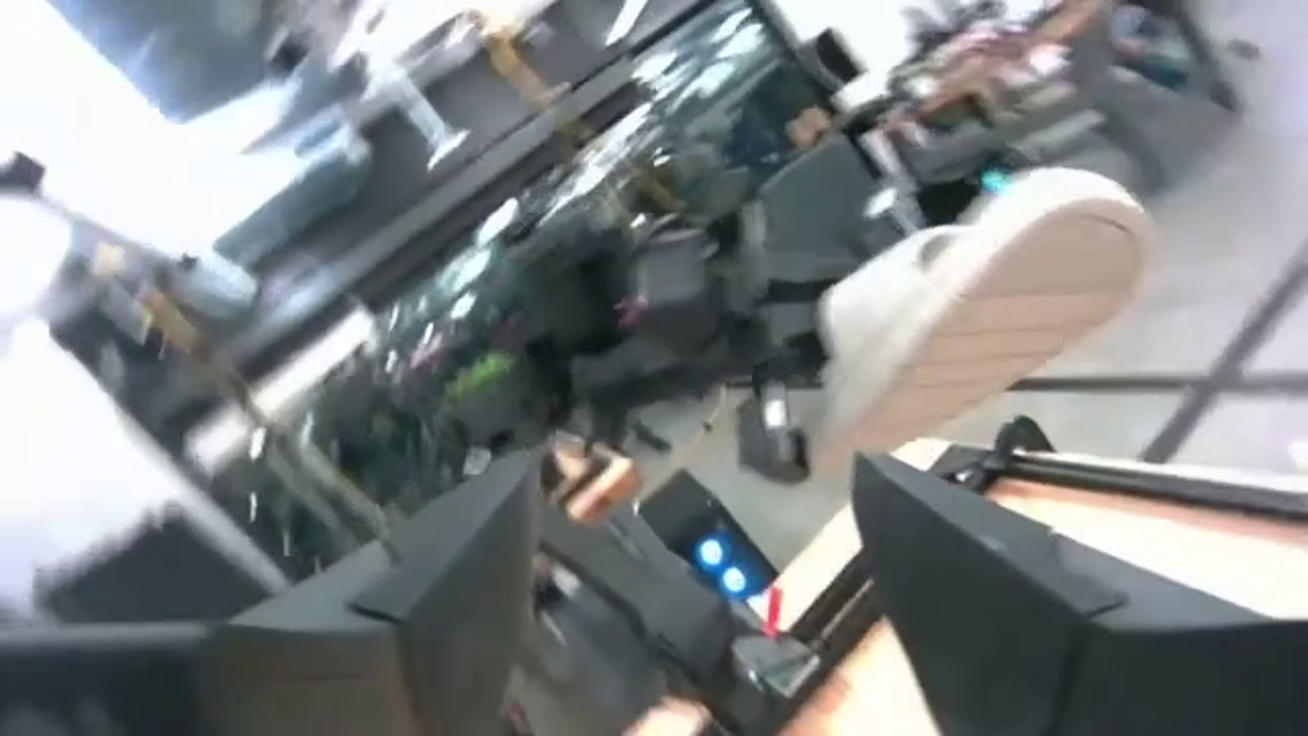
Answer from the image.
the lifted slide est. width (cm): 8.8
depth at the lifted slide (cm): 28.0
